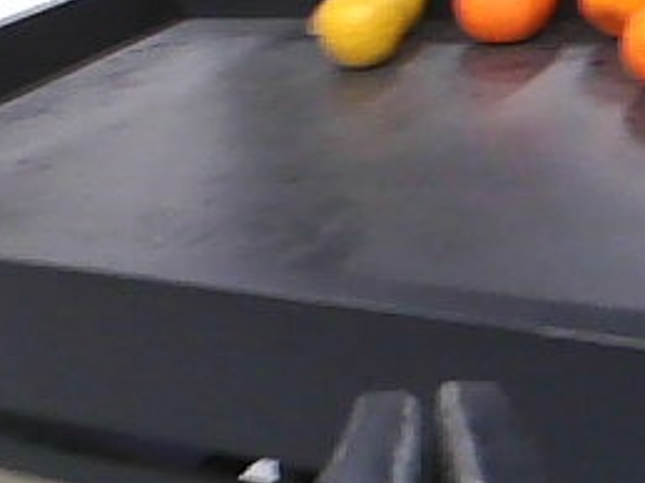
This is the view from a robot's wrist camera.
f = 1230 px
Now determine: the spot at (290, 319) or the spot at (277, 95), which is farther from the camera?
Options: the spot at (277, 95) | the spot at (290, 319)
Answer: the spot at (277, 95)
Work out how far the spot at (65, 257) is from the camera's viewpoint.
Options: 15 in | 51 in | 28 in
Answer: 28 in
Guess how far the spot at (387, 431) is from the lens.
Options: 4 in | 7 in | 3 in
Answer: 4 in
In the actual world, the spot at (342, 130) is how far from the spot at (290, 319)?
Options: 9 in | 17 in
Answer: 17 in
